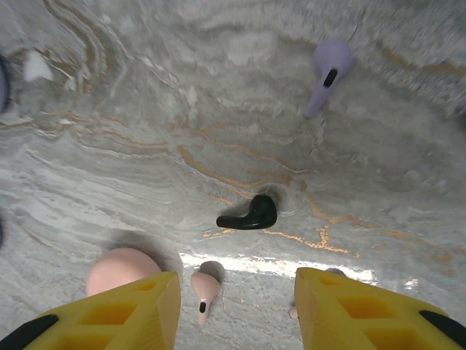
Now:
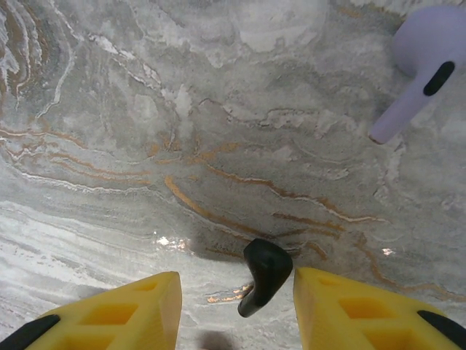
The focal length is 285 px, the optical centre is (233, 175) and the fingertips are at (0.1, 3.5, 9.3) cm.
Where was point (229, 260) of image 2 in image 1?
[218, 204]
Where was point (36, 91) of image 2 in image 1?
[99, 90]
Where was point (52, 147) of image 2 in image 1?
[105, 127]
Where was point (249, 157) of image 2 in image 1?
[232, 131]
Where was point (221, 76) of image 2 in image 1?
[216, 80]
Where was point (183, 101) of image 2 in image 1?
[192, 96]
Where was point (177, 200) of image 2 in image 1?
[185, 162]
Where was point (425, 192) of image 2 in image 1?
[340, 152]
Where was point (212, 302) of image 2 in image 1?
[206, 237]
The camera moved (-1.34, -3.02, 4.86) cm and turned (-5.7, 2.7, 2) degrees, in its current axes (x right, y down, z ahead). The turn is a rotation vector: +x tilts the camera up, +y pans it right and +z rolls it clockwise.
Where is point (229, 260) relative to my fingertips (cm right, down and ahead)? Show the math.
Same point in image 1: (218, 204)
Lens distortion: small
Without the rotation = (218, 204) rotated by (5.7, -2.7, -2) degrees = (205, 176)
Parallax in y = 176 - 260 = -84 px
Pixels from centre = 176 - 175 = 1 px
Depth = (focal length × move down - pixels from centre × move ahead) / parallax = (285 × (-3.02) - 1 × 4.86) / (-84) = (-860.7 - 4.86) / (-84) = -865.56 / (-84) = 10.3 cm
Right of the camera = (x - centre x) × depth / focal length = (229 - 233) × 10.3 / 285 = -0.1 cm
Down from the camera = (y - centre y) × depth / focal length = (260 - 175) × 10.3 / 285 = 3.1 cm
From the fingertips = (right, down, depth) - fingertips = (-0.1, 3.1, 10.3) - (0.1, 3.5, 9.3) = (-0.2, -0.4, 1.0) cm
Between the fingers? maybe
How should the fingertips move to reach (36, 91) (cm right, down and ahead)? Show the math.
Same point in image 1: (99, 90)
Lens distortion: small
Without the rotation = (99, 90) rotated by (5.7, -2.7, -2) degrees = (73, 61)
Parallax in x = 73 - 36 = 37 px
Pixels from centre = 73 - 233 = -160 px
Depth = (focal length × move right - pixels from centre × move ahead) / parallax = (285 × (-1.34) - (-160) × 4.86) / 37 = (-381.9 - (-777.6)) / 37 = 395.7 / 37 = 10.7 cm
Right of the camera = (x - centre x) × depth / focal length = (36 - 233) × 10.7 / 285 = -7.4 cm
Down from the camera = (y - centre y) × depth / focal length = (91 - 175) × 10.7 / 285 = -3.2 cm
From the fingertips = (right, down, depth) - fingertips = (-7.4, -3.2, 10.7) - (0.1, 3.5, 9.3) = (-7.5, -6.7, 1.4) cm
Between the fingers? no
